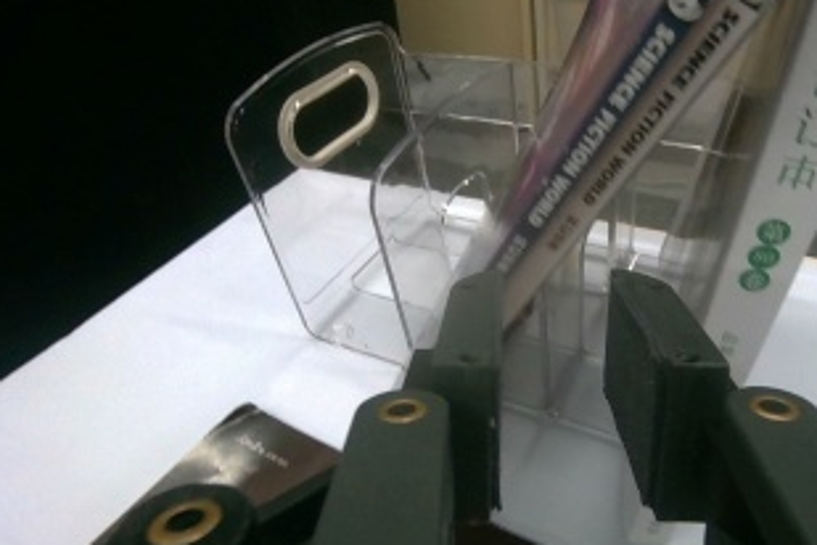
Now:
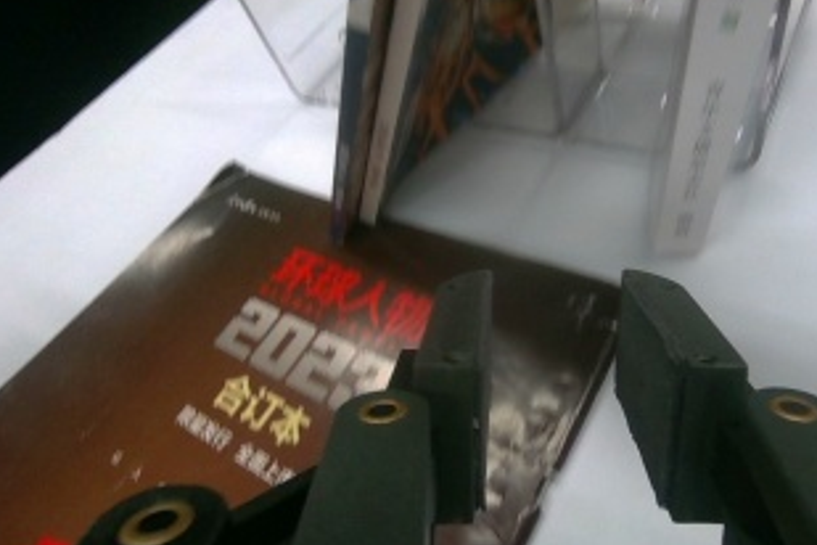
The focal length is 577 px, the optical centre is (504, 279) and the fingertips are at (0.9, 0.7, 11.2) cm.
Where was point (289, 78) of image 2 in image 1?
[300, 309]
